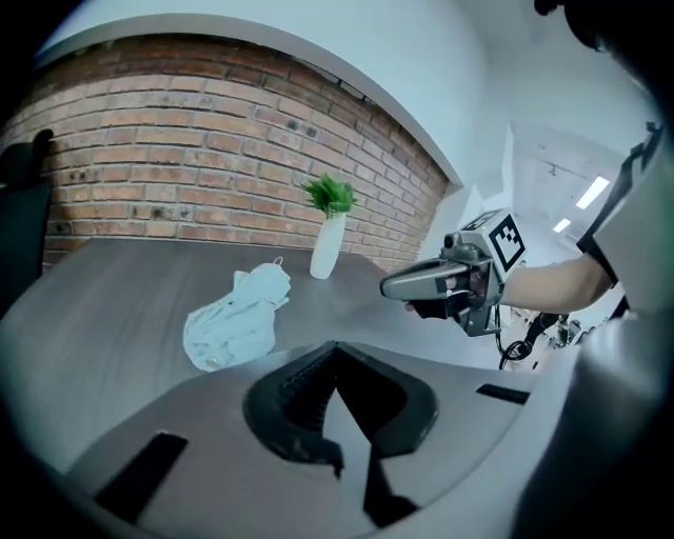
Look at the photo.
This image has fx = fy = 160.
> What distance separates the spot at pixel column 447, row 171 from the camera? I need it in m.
0.794m.
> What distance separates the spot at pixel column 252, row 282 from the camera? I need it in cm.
26.5cm.
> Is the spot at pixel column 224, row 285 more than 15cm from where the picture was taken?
Yes.
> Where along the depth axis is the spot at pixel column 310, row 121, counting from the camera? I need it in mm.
429mm.
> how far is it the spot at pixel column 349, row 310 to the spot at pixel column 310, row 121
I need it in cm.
62.2cm.
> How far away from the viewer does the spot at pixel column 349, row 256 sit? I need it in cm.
76.6cm.
